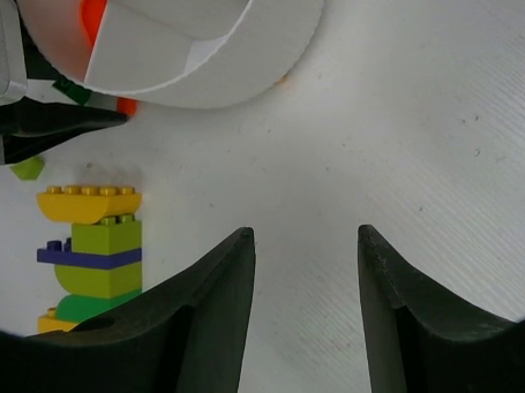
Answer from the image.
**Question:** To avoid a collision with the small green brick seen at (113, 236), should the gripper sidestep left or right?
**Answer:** Right.

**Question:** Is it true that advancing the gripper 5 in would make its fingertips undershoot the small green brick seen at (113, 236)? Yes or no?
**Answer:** No.

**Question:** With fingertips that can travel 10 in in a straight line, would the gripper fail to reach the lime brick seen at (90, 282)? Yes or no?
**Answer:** No.

